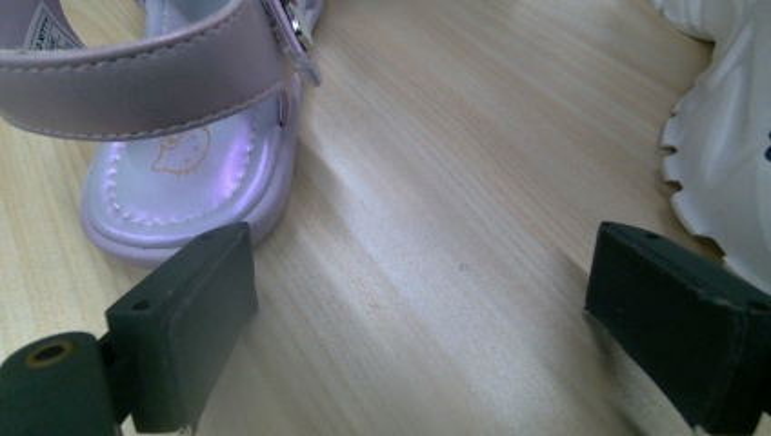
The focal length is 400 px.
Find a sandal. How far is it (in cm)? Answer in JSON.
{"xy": [186, 95], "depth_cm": 6.8}
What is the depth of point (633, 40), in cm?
14.5
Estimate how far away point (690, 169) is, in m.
0.108
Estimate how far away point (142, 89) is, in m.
0.065
